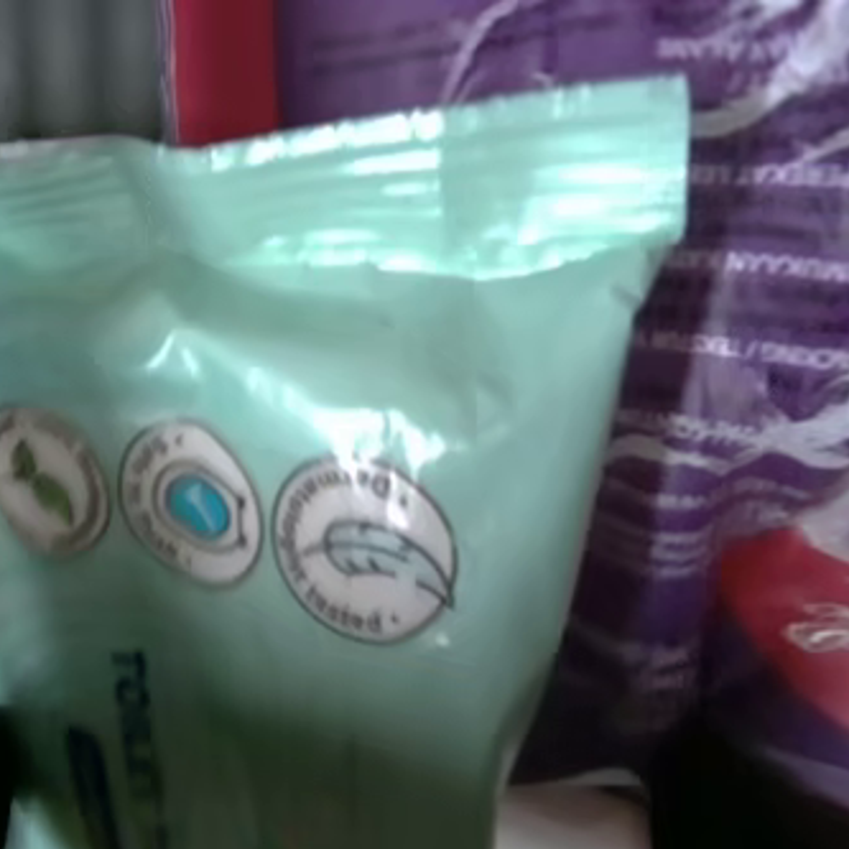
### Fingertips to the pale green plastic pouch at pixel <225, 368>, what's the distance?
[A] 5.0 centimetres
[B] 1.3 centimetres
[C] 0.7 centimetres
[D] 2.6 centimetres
[A]

